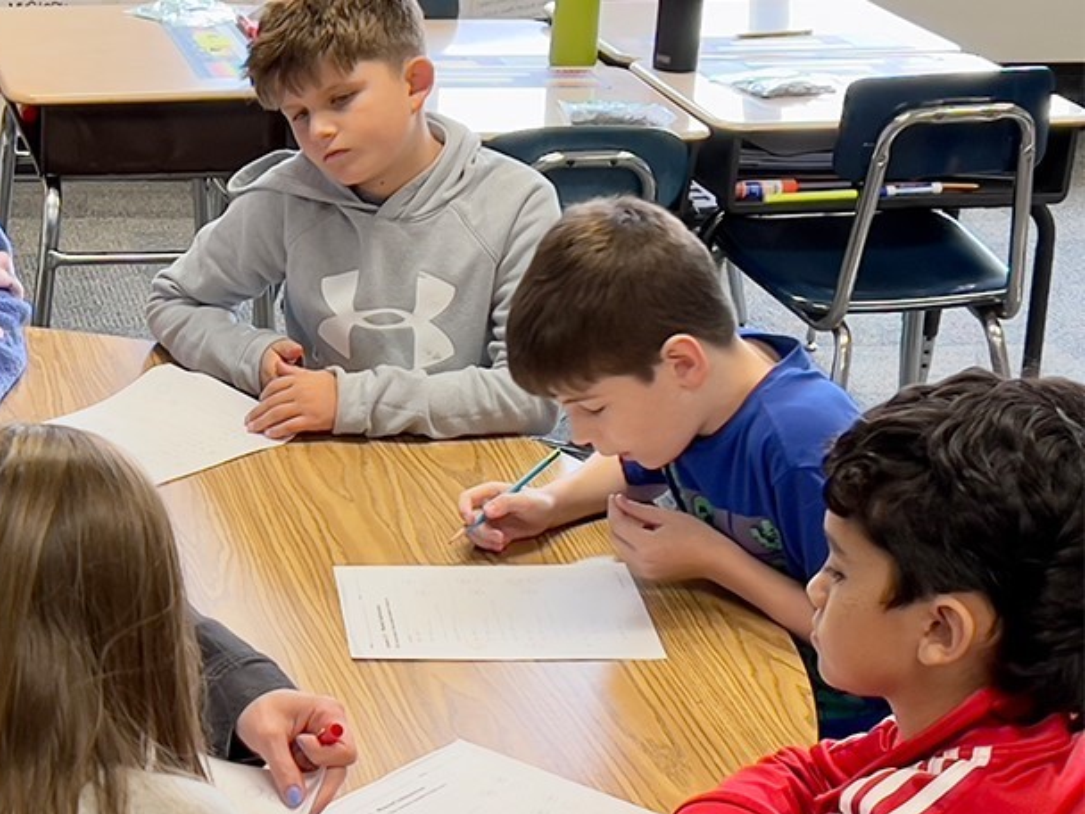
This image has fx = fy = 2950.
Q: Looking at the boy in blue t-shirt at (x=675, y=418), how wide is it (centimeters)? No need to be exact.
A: 33 cm.
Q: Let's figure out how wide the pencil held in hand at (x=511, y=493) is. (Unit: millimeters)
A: 7 mm.
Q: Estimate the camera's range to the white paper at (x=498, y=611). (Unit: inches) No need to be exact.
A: 100 in.
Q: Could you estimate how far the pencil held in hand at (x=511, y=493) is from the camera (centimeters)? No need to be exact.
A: 265 cm.
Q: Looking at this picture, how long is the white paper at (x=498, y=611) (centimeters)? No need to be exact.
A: 27 cm.
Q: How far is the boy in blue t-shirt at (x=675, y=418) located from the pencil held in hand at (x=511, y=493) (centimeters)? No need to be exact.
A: 17 cm.
